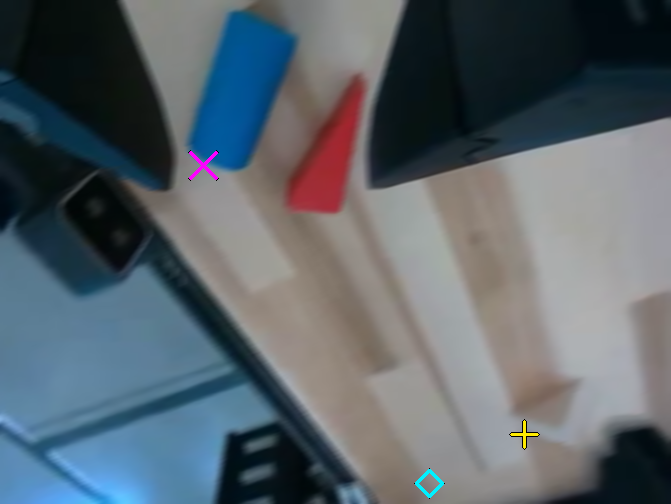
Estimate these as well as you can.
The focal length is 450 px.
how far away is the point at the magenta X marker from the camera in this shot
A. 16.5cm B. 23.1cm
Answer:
B
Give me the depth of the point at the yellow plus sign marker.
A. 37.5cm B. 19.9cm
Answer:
A
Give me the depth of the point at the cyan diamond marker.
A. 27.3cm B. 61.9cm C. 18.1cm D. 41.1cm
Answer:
D
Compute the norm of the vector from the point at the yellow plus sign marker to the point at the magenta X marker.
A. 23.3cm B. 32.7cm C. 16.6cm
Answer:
B
